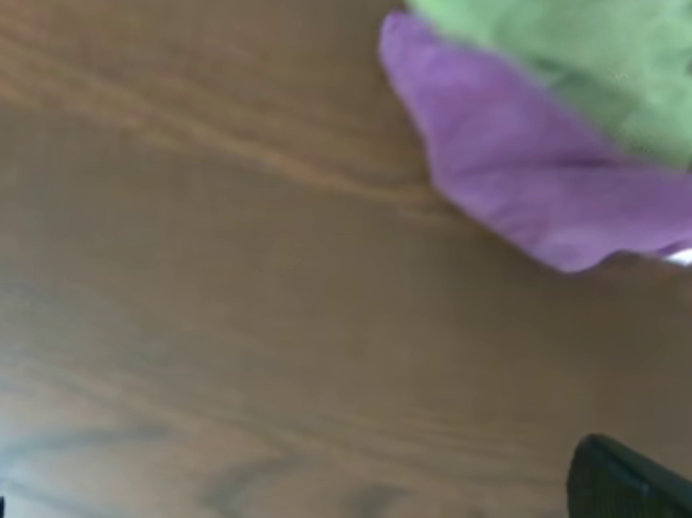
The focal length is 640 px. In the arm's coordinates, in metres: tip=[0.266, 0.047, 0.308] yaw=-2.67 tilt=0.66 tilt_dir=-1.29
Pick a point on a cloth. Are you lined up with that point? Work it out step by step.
Cloth: pixel (577, 200)
Going straight down, the gripper lands at: (201, 412)
Gap right in the image ≈ 0.233 m
Gap up in the image ≈ 0.136 m
Image right, in the arm's axes = (cos(yaw), sin(yaw)) = (cos(-2.67), sin(-2.67)) = (-0.891, -0.454)
Image up, in the arm's axes = (-sin(yaw), cos(yaw)) = (0.454, -0.891)
Move = gap right × image right + gap up × image up = 0.233 × (-0.891, -0.454) + 0.136 × (0.454, -0.891) = (-0.146, -0.227) m
Target = tip + move = (0.266, 0.047) + (-0.146, -0.227) = (0.120, -0.180) m
Length of the move = √((-0.146)² + (-0.227)²) = 0.270 m
Lined up (within 0.02 m)? 0.270 ≥ 0.02, so no
